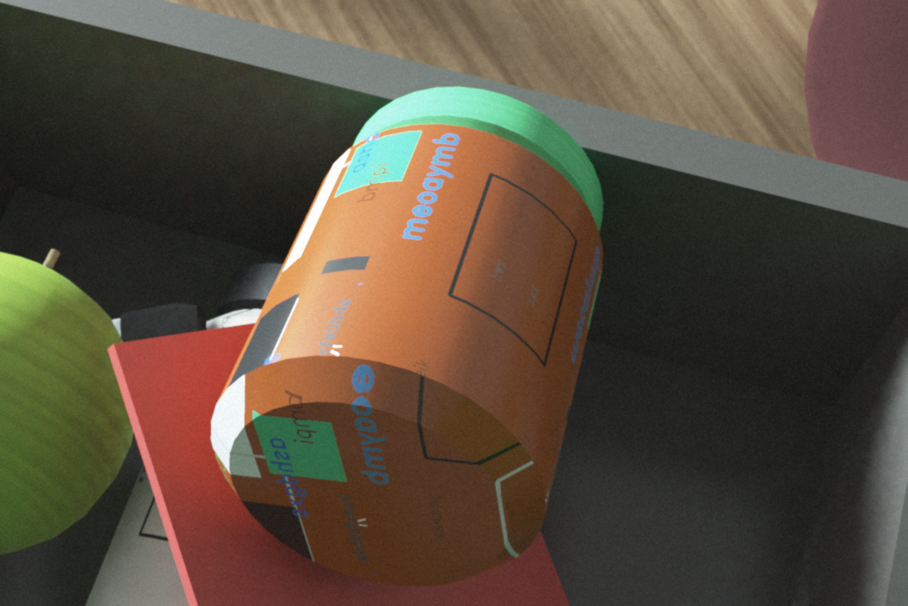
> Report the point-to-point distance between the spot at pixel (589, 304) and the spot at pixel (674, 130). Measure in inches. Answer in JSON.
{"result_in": 2.1}
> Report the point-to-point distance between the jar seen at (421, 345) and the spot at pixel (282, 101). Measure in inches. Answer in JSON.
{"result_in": 4.7}
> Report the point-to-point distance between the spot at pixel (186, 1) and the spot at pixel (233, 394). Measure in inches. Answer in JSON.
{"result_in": 10.4}
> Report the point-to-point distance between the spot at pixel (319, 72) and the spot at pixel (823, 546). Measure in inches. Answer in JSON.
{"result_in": 7.3}
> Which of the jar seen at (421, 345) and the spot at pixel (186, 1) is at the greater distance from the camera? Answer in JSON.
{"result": "spot at pixel (186, 1)"}
